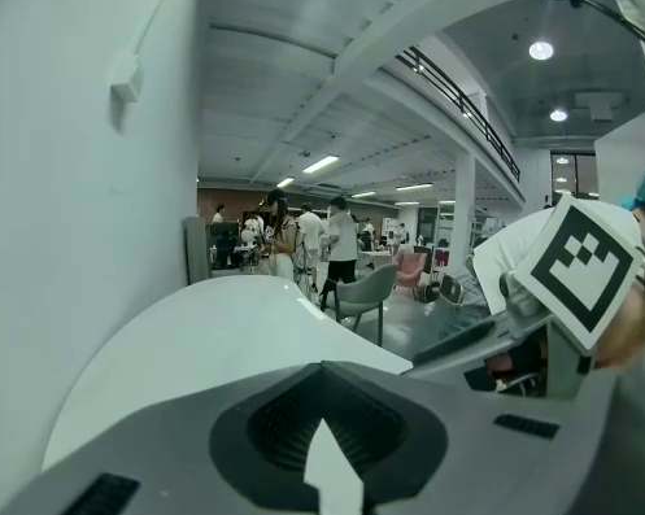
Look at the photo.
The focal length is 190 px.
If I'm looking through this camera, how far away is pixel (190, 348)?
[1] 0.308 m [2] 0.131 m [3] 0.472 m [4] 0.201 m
1

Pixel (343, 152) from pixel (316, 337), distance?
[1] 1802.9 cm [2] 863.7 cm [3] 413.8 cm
3

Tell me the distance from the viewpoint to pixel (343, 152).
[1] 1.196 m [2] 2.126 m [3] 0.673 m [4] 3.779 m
4

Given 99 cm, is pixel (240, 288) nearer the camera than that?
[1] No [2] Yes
2

